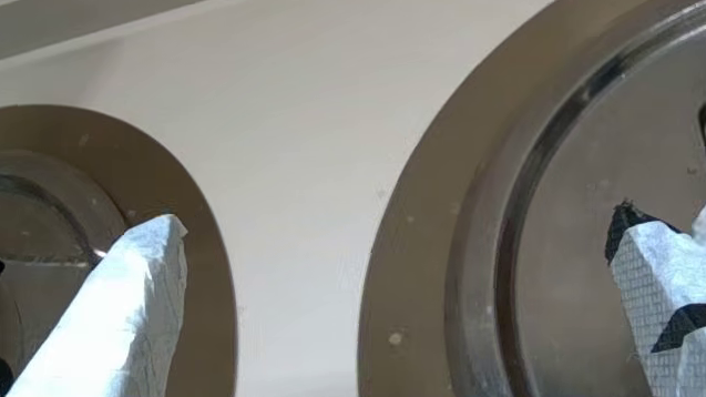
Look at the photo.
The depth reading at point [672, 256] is 10.6 centimeters.
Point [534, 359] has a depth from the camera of 17.7 centimeters.
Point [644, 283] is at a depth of 10.7 centimeters.
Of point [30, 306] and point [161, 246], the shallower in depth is point [161, 246].
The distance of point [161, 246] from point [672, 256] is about 7.8 centimeters.
